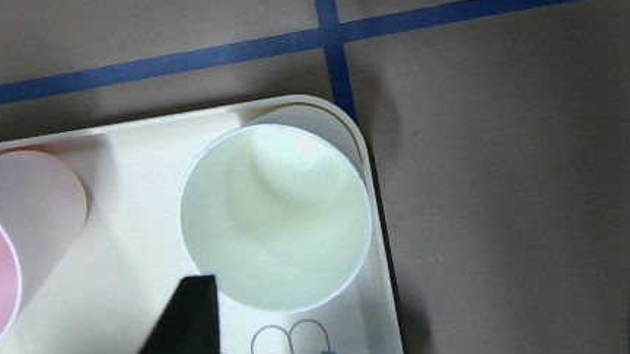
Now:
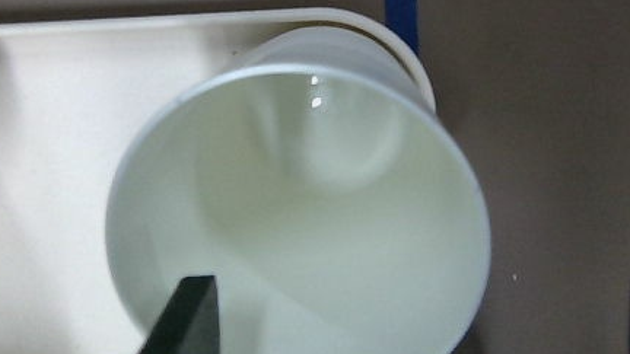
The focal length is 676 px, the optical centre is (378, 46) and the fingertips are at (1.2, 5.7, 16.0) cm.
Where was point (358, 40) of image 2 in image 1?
[315, 111]
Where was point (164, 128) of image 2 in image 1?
[200, 170]
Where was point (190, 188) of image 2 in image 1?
[220, 207]
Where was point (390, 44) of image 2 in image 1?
[335, 113]
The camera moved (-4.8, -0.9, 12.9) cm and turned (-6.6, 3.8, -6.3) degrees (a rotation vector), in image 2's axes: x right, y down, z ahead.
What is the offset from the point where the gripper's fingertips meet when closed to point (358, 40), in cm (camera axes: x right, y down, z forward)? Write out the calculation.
Same point in image 1: (315, 111)
Lens distortion: small
Corrected for the turn = (315, 111) rotated by (6.6, -3.8, 6.3) degrees = (267, 23)
Shift in x = 267 − 358 = -91 px
Pixels from centre = 267 − 378 = -111 px
Depth = (focal length × move right − pixels from centre × move ahead) ÷ shift = (676 × (-4.8) − (-111) × 12.9) ÷ (-91) = (-3244.8 − (-1431.9)) ÷ (-91) = -1812.9 ÷ (-91) = 19.9 cm
Right of the camera = (x − centre x) × depth ÷ focal length = (358 − 378) × 19.9 ÷ 676 = -0.6 cm
Down from the camera = (y − centre y) × depth ÷ focal length = (40 − 46) × 19.9 ÷ 676 = -0.2 cm
Offset = (right, down, depth) − fingertips = (-0.6, -0.2, 19.9) − (1.2, 5.7, 16.0) = (-1.8, -5.9, 3.9) cm
Between the fingers? no
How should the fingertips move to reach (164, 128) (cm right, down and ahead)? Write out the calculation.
Same point in image 1: (200, 170)
Lens distortion: small
Corrected for the turn = (200, 170) rotated by (6.6, -3.8, 6.3) degrees = (145, 70)
Shift in y = 70 − 128 = -58 px
Pixels from centre = 70 − 46 = 24 px
Depth = (focal length × move down − pixels from centre × move ahead) ÷ shift = (676 × (-0.9) − 24 × 12.9) ÷ (-58) = (-608.4 − 309.6) ÷ (-58) = -918 ÷ (-58) = 15.8 cm
Right of the camera = (x − centre x) × depth ÷ focal length = (164 − 378) × 15.8 ÷ 676 = -5.0 cm
Down from the camera = (y − centre y) × depth ÷ focal length = (128 − 46) × 15.8 ÷ 676 = 1.9 cm
Offset = (right, down, depth) − fingertips = (-5.0, 1.9, 15.8) − (1.2, 5.7, 16.0) = (-6.2, -3.8, -0.2) cm
Between the fingers? no
